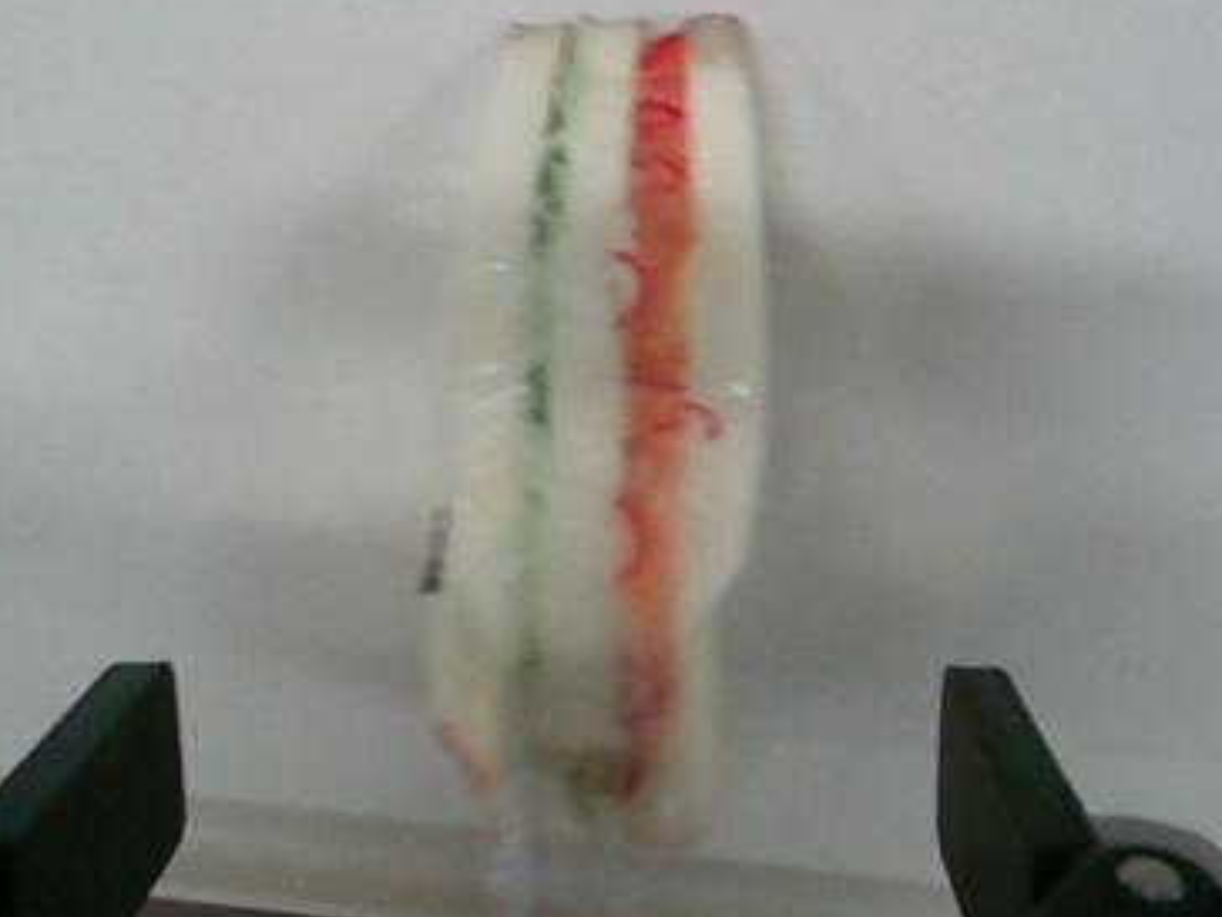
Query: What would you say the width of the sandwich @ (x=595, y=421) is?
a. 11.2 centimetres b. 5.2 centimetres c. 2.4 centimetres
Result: b.
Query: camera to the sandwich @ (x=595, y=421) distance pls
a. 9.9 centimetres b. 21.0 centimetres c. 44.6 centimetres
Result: b.
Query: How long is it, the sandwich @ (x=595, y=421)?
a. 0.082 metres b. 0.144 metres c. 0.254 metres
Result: b.
